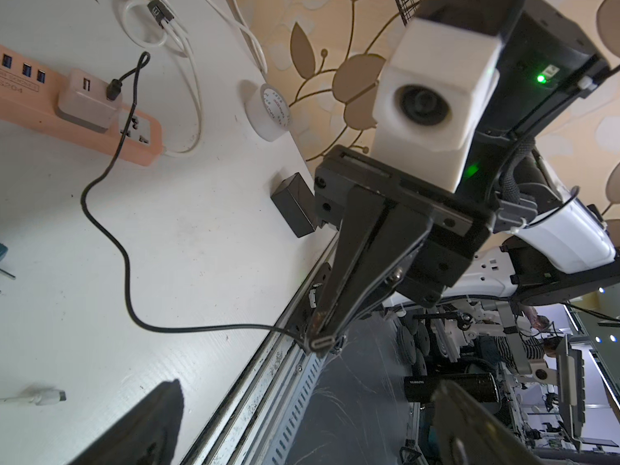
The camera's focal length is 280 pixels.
- how far is the orange power strip off the gripper line vertically in the hand cam
Round it. Answer in a sentence.
- In the wrist view, the vertical jog that puts the tool tip in line with the orange power strip is 10 centimeters up.
- Can you see if the grey adapter is left of the fingertips?
- yes
- What distance along the pointing axis separates the jaws from the orange power strip? Round it. Answer in a sentence.
- Moving straight along its axis, the tool tip reaches the level of the orange power strip after 20 centimeters.
- what's the forward distance to the grey adapter from the fingertips along the tool axis
Round it. Answer in a sentence.
- The forward distance from the fingertips along the gripper's pointing direction to the grey adapter is 21 centimeters.
- Based on the wrist camera, what up or down move of the end effector aligns it with the grey adapter? Round it. Answer in a sentence.
- In the gripper's frame, the grey adapter sits relative to its pointing line, up or down, at 8 centimeters up.
